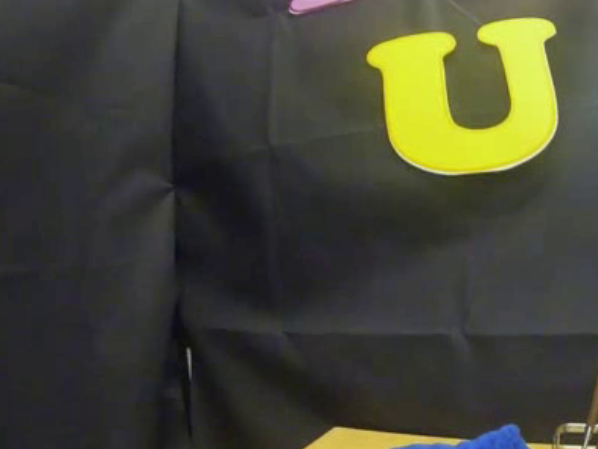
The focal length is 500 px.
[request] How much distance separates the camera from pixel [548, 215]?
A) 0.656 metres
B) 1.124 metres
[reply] A
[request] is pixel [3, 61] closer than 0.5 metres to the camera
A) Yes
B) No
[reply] B
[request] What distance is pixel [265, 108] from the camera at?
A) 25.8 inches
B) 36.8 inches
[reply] B
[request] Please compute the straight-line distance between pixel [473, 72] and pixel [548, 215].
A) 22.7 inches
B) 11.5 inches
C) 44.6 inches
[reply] B
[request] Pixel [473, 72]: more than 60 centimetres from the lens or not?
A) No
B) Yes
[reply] B
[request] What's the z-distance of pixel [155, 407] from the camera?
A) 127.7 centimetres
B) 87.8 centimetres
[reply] B
